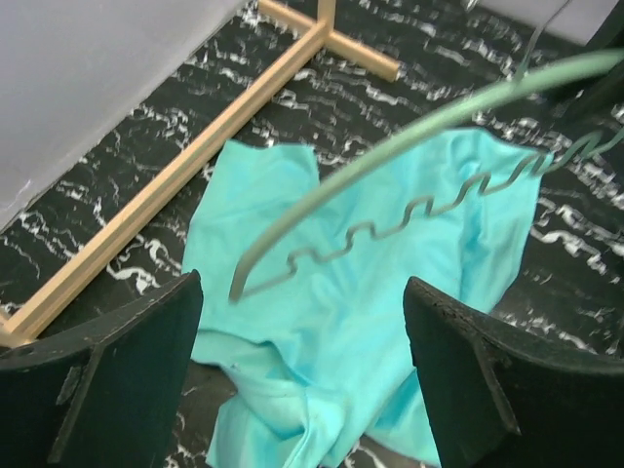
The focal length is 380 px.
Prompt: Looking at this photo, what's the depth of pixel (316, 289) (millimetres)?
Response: 447 millimetres.

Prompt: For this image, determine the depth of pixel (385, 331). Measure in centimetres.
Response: 39.4 centimetres.

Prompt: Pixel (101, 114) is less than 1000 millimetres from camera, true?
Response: Yes.

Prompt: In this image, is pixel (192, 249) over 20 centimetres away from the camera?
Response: Yes.

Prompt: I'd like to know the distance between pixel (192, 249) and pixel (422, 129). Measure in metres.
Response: 0.334 metres.

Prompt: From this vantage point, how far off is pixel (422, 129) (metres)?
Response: 0.207 metres.

